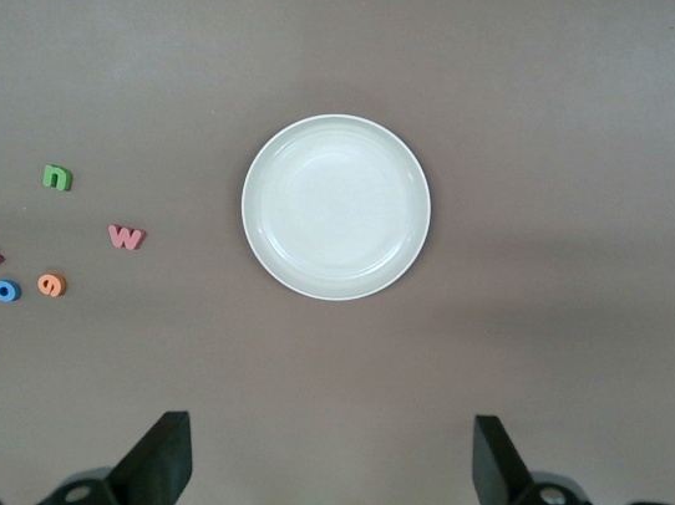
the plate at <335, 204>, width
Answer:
~8 inches
